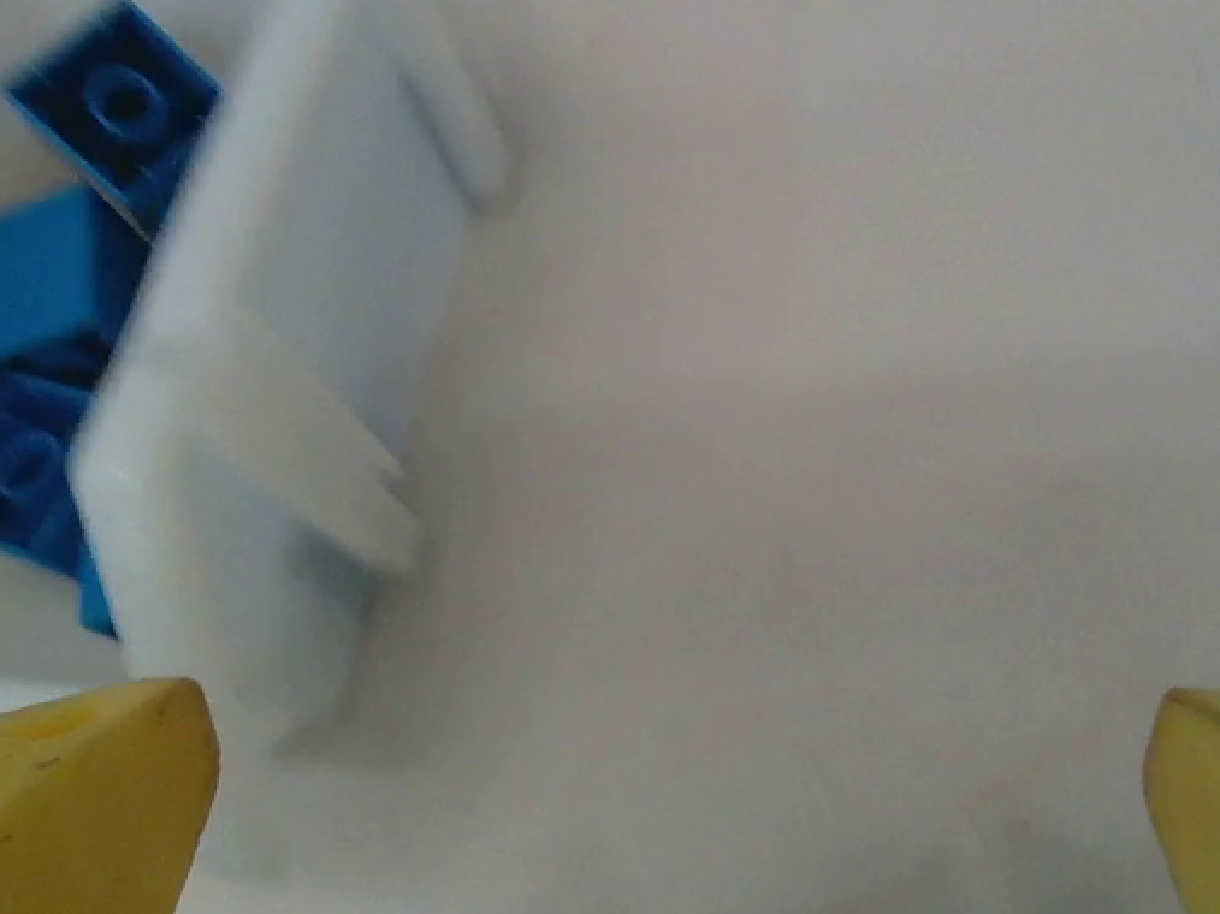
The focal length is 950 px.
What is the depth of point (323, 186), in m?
0.150
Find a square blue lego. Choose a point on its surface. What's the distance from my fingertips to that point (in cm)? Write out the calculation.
Where the fingertips would meet: pixel (685, 732), depth ≈ 9.4 cm
Square blue lego: pixel (123, 104), depth ≈ 18.6 cm
Forward = object depth - fingertip depth = 18.6 - 9.4 = 9.2 cm
Right of the fingertips ≈ -11.0 cm
Down from the fingertips ≈ -9.1 cm
Total distance = √(forward² + right² + down²) = √(9.2² + (-11.0)² + (-9.1)²) = 17.0 cm
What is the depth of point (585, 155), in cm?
22.3
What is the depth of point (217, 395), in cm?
12.2
